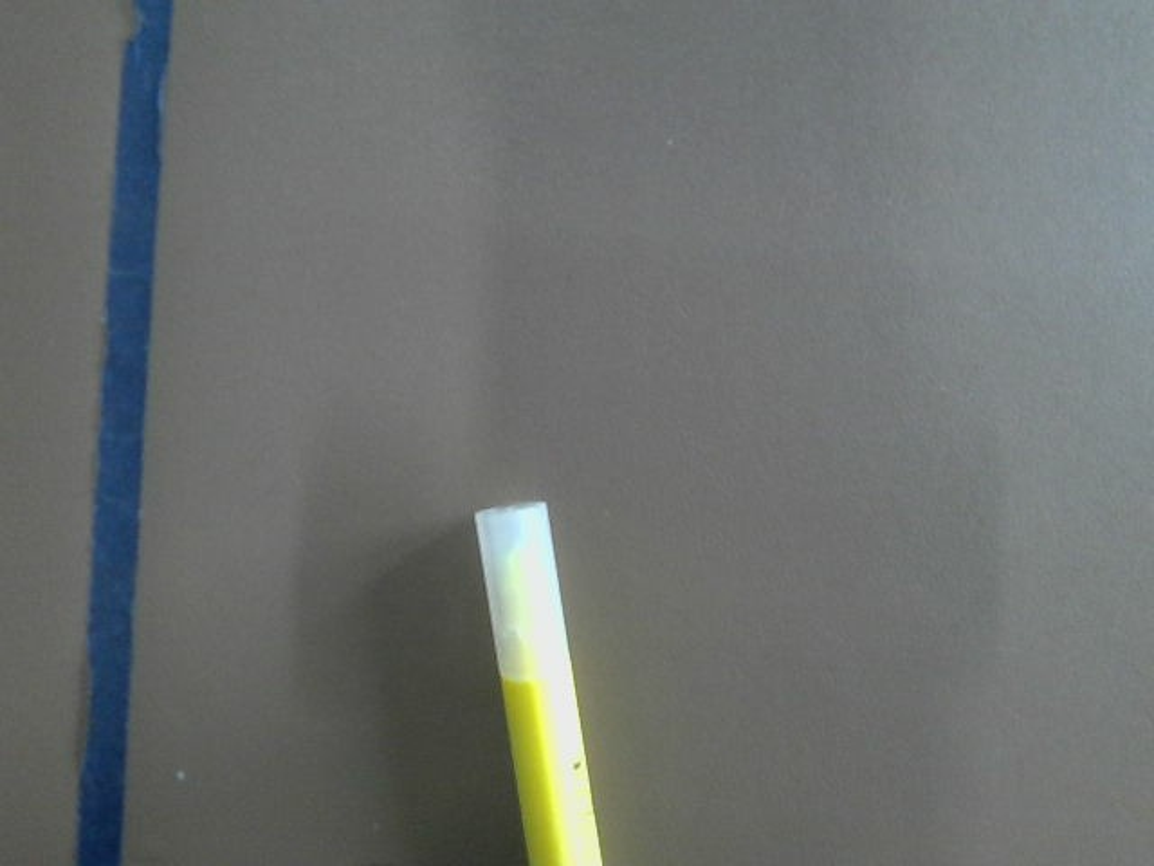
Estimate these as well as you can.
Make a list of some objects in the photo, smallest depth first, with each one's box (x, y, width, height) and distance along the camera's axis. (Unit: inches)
- yellow and white stick: [476, 502, 126, 364]; 6.9 in
- blue tape strip: [78, 0, 93, 866]; 7.2 in

